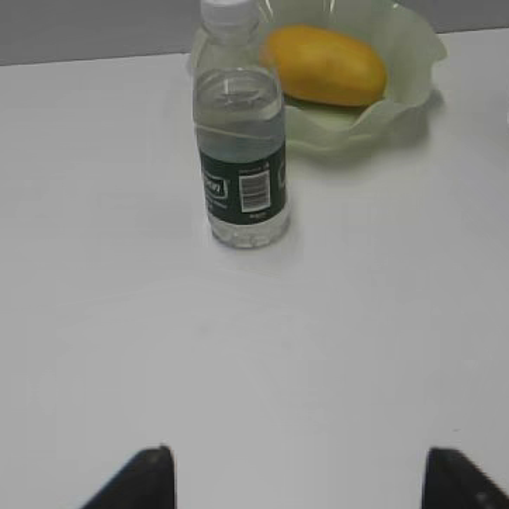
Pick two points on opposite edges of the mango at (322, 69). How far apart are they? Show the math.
True size ~ 6.0 cm
Edge pixels: (315, 101), (332, 31)
Apparent size = sqrt((332 - 315)**2 + (101 - 31)**2) = 72 px
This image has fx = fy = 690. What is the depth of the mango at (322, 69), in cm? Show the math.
Depth = focal length * true size / apparent size = 690 * 6.0 / 72 = 57.5 cm
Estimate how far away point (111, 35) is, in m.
0.670
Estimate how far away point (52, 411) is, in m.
0.414
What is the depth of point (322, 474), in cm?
38.1
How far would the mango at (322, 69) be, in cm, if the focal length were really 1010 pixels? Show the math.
Depth = focal length * true size / apparent size = 1010 * 6.0 / 72 = 84.2 cm
